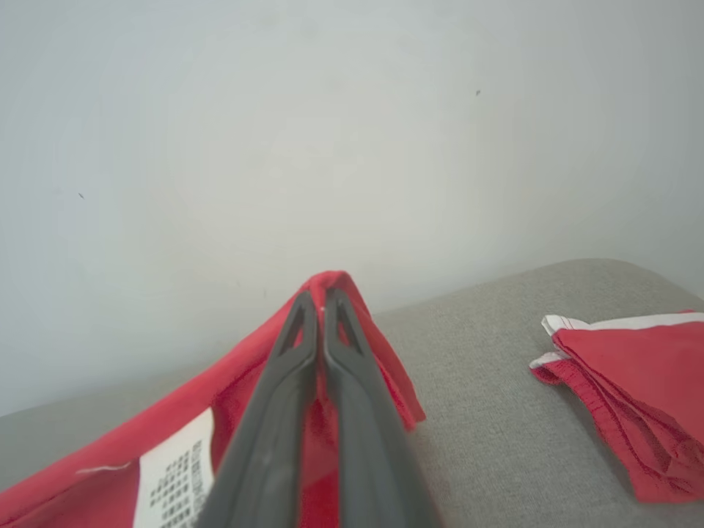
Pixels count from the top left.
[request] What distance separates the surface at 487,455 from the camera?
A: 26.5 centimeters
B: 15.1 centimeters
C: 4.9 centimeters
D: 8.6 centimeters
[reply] A
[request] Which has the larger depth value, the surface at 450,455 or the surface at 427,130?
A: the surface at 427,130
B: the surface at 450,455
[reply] A
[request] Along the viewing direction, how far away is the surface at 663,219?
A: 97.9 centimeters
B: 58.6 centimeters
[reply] B
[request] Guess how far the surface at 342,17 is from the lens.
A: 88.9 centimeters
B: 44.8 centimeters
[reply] B
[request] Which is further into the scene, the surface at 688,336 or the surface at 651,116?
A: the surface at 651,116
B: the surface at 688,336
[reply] A
